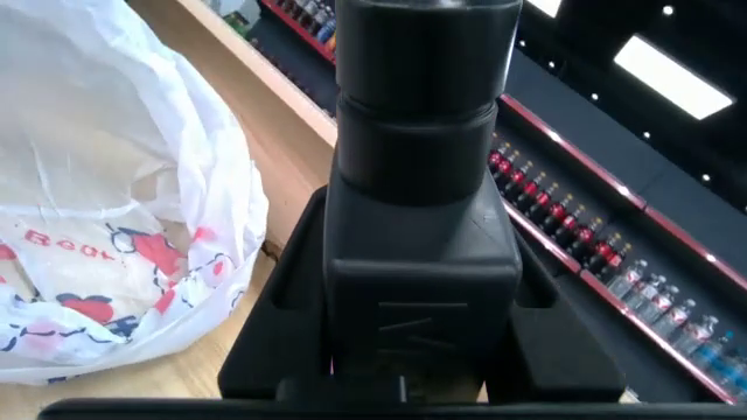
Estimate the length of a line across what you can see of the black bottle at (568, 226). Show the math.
Physical size ≈ 21.3 cm
Opposite edges: (557, 243), (583, 207)
Size in pixels = sqrt((583 - 557)^2 + (243 - 207)^2) = 44 px
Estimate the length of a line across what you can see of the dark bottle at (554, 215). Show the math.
Physical size ≈ 20.6 cm
Opposite edges: (545, 231), (567, 195)
Size in pixels = sqrt((567 - 545)^2 + (231 - 195)^2) = 42 px
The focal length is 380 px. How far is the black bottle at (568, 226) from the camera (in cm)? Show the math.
Depth = focal length * physical size / size in pixels = 380 * 21.3 / 44 = 184.0 cm
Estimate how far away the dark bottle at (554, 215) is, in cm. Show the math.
Depth = focal length * physical size / size in pixels = 380 * 20.6 / 42 = 186.4 cm
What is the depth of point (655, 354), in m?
1.69
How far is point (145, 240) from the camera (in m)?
0.32
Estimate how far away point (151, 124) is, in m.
0.35
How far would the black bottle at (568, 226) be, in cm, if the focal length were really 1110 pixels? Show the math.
Depth = focal length * physical size / size in pixels = 1110 * 21.3 / 44 = 537.3 cm
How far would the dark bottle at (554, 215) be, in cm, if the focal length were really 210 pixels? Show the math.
Depth = focal length * physical size / size in pixels = 210 * 20.6 / 42 = 103.0 cm
